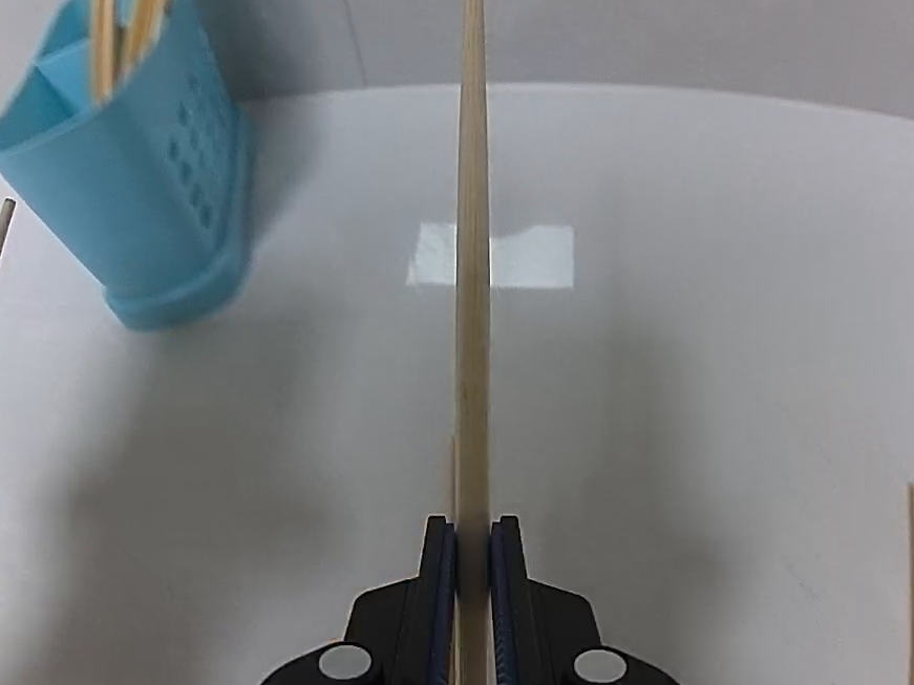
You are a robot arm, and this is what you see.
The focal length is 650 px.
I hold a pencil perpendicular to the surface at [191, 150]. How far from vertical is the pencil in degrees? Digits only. 88
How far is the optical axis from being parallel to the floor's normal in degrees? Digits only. 32
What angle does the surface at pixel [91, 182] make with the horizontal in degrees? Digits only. 85
